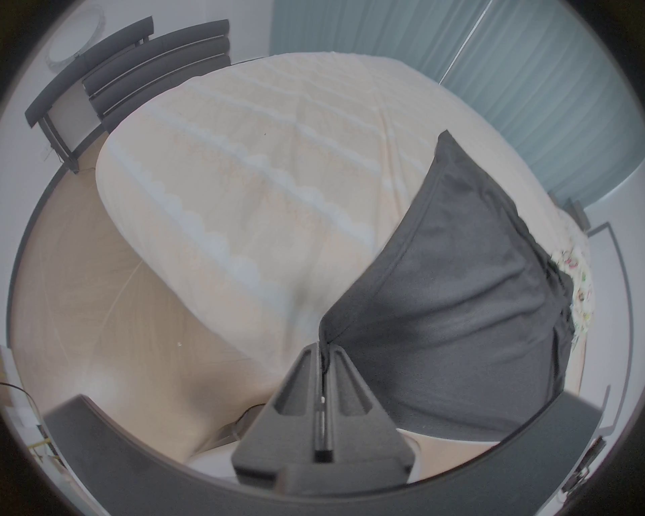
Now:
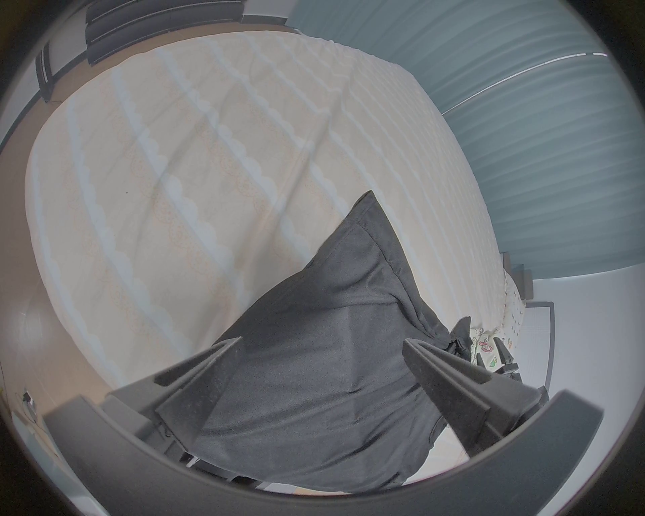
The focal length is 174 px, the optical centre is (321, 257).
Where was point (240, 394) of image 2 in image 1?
[434, 279]
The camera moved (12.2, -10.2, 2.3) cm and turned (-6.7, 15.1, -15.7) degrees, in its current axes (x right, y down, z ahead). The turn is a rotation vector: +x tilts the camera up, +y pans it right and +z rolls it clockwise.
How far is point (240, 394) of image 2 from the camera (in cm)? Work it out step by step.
Same point in image 1: (434, 279)
Lens distortion: too large to triangulate
Estimated depth ≈ 12.2 cm
